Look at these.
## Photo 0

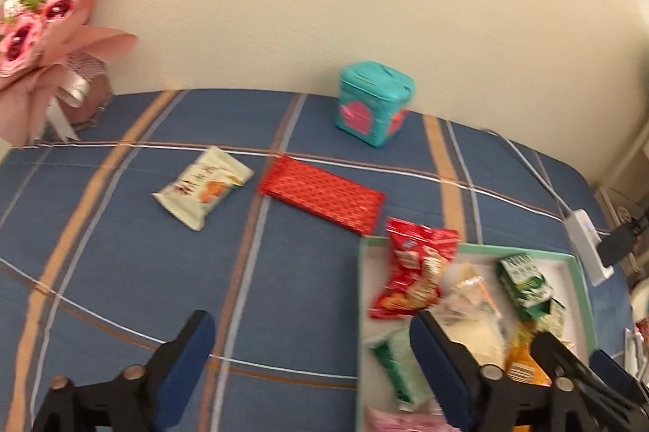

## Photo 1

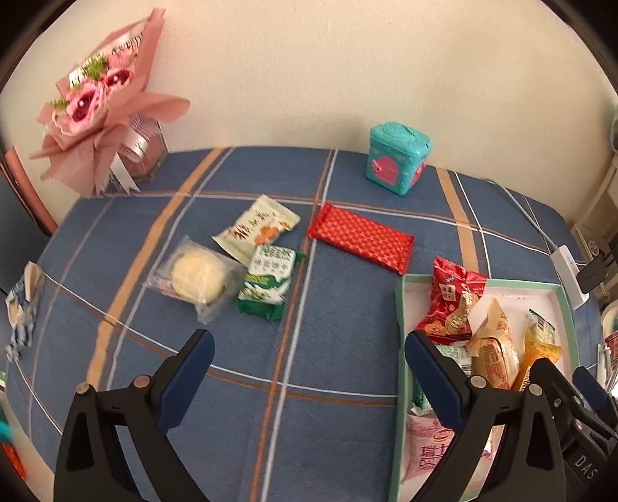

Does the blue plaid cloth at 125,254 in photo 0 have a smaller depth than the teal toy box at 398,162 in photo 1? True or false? True.
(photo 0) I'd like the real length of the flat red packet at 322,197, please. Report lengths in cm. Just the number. 12.3
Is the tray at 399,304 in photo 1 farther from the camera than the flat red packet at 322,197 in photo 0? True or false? False.
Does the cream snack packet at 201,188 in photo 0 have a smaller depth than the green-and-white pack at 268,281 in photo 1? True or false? False.
